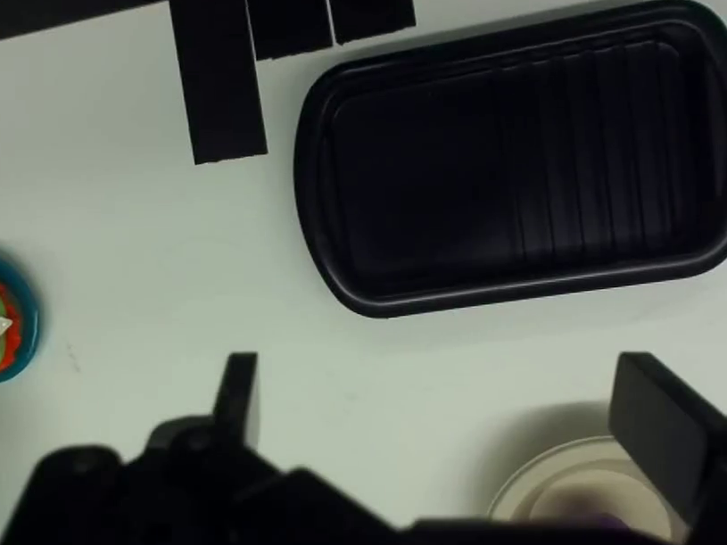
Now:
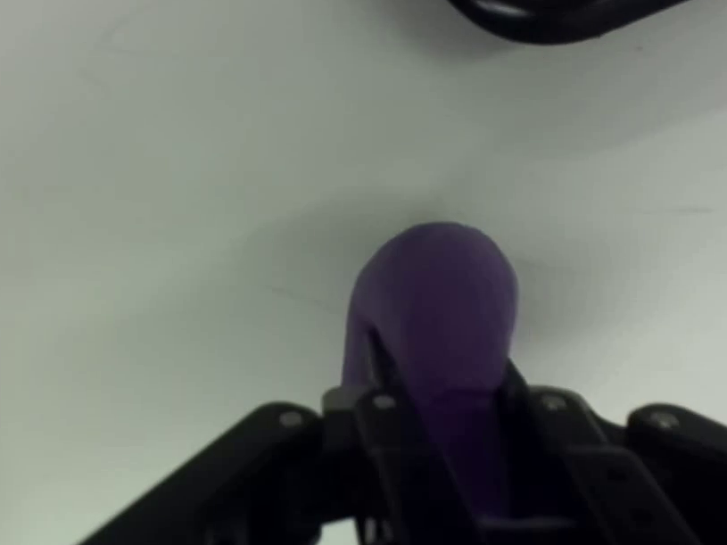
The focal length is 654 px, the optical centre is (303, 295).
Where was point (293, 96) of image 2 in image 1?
[257, 295]
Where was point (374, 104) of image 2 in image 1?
[294, 307]
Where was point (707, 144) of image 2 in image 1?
[435, 357]
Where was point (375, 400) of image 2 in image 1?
on the gripper
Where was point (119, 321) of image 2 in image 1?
[150, 382]
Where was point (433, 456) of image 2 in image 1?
on the gripper
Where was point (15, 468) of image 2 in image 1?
hidden
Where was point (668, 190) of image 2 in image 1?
[417, 373]
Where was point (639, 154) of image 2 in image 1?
[406, 355]
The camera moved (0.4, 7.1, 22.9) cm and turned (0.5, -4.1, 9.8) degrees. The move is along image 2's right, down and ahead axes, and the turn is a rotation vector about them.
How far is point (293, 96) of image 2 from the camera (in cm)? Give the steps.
Same point in image 1: (257, 295)
Lens distortion: small
With the camera's turn undone = (257, 295) rotated by (-0.5, 4.1, -9.8) degrees = (305, 304)
Disparity in y = 304 − 96 = 208 px
Pixels from centre = 304 − 295 = 9 px
Depth = (focal length × move down − pixels from centre × move ahead) ÷ disparity = (654 × 7.1 − 9 × 22.9) ÷ 208 = (4643.4 − 206.1) ÷ 208 = 4437.3 ÷ 208 = 21.3 cm
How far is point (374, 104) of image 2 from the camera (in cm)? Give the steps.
Same point in image 1: (294, 307)
Lens distortion: small
With the camera's turn undone = (294, 307) rotated by (-0.5, 4.1, -9.8) degrees = (343, 310)
Disparity in y = 310 − 104 = 206 px
Pixels from centre = 310 − 295 = 15 px
Depth = (focal length × move down − pixels from centre × move ahead) ÷ disparity = (654 × 7.1 − 15 × 22.9) ÷ 206 = (4643.4 − 343.5) ÷ 206 = 4299.9 ÷ 206 = 20.9 cm
